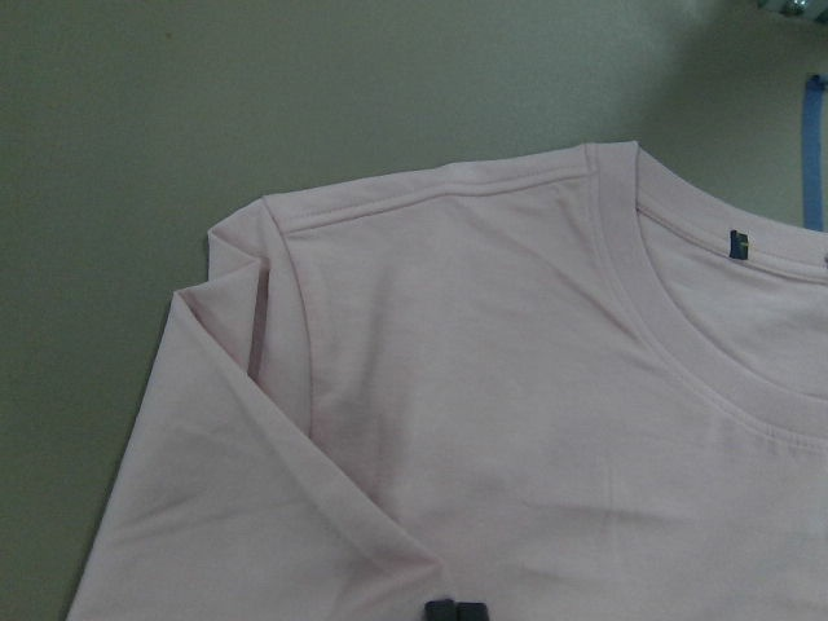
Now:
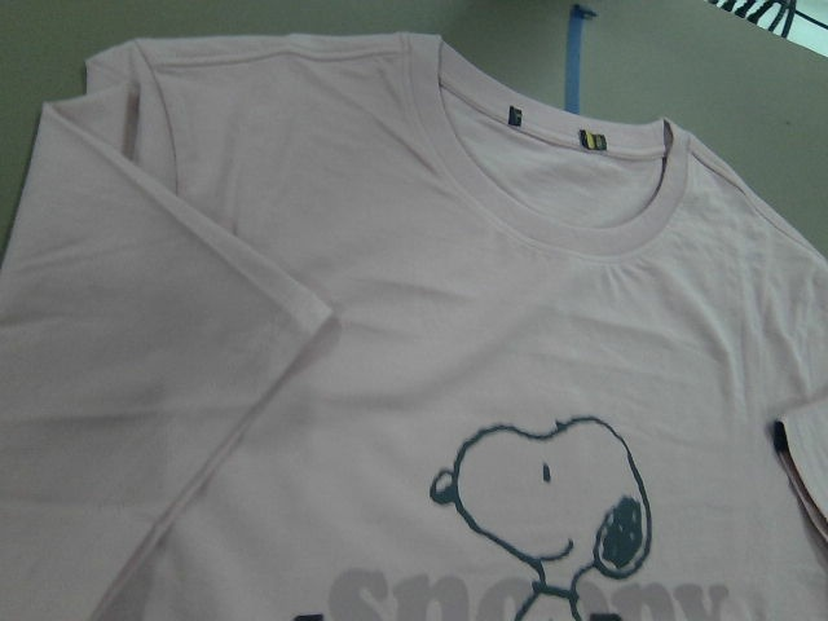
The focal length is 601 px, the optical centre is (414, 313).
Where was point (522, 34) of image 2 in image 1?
[744, 127]
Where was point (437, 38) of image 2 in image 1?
[633, 145]
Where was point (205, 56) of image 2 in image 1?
[344, 209]
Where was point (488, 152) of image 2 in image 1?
[705, 300]
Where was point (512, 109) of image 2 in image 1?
[735, 234]
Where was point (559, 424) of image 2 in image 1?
out of view
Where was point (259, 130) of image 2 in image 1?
[410, 302]
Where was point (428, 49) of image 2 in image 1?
[622, 164]
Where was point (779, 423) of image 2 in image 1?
out of view
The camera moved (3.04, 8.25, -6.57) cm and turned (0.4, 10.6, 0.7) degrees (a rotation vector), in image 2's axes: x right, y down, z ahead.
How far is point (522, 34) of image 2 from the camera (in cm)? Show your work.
In image 1: (744, 127)
Lens distortion: small
Without the rotation = (744, 127) rotated by (-0.4, -10.6, -0.7) degrees = (609, 143)
Disparity in y = 143 - 34 = 109 px
Pixels from centre = 143 - 313 = -170 px
Depth = (focal length * move down - pixels from centre * move ahead) / disparity = (601 * 8.25 - (-170) * (-6.57)) / 109 = (4958.25 - 1116.9) / 109 = 3841.35 / 109 = 35.2 cm
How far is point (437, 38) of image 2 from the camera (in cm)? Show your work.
In image 1: (633, 145)
Lens distortion: small
Without the rotation = (633, 145) rotated by (-0.4, -10.6, -0.7) degrees = (512, 155)
Disparity in y = 155 - 38 = 117 px
Pixels from centre = 155 - 313 = -158 px
Depth = (focal length * move down - pixels from centre * move ahead) / disparity = (601 * 8.25 - (-158) * (-6.57)) / 117 = (4958.25 - 1038.06) / 117 = 3920.19 / 117 = 33.5 cm
